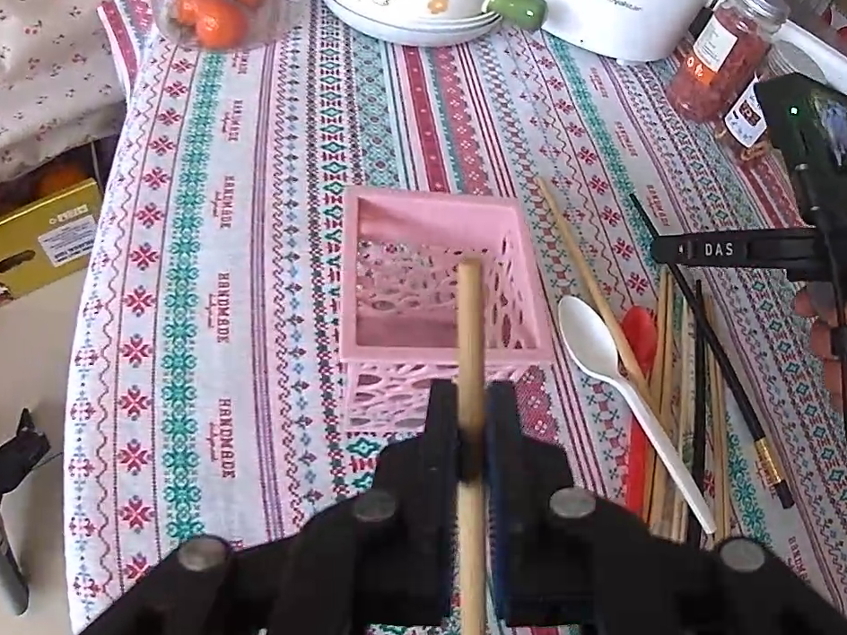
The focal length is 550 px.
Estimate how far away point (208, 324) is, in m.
0.27
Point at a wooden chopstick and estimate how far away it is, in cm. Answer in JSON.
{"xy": [472, 272], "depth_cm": 12.6}
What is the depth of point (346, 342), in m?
0.18
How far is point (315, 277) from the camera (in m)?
0.30
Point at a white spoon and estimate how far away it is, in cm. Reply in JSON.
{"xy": [586, 336], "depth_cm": 31.8}
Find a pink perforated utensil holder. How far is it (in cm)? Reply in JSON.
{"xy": [402, 247], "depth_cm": 24.9}
